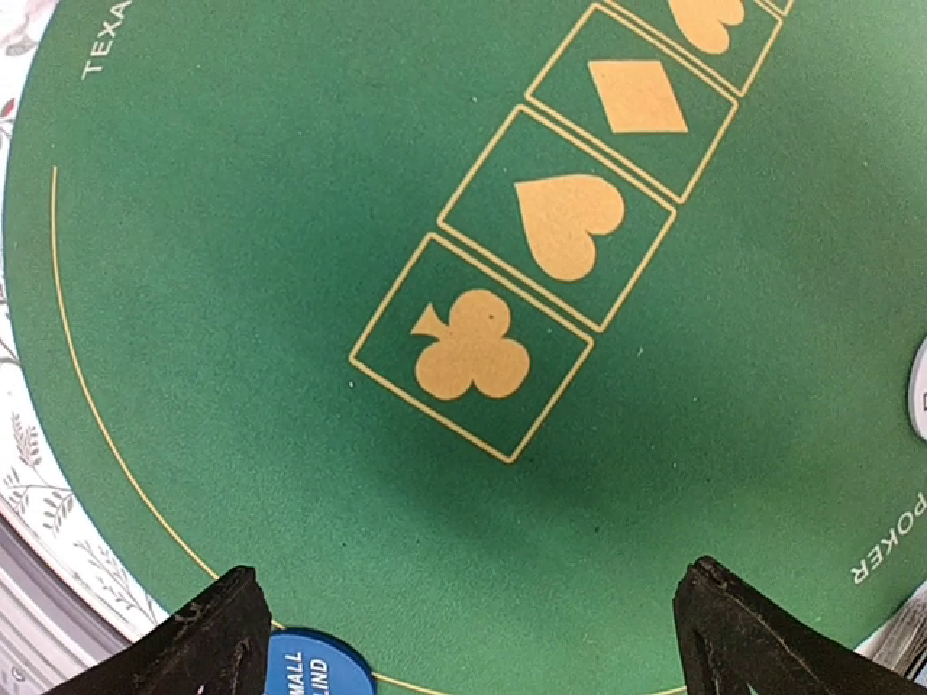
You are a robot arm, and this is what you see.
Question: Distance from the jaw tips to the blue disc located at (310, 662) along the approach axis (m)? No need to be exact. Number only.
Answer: 0.02

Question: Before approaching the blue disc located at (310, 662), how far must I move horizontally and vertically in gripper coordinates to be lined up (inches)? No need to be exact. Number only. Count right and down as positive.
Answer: -2, 3

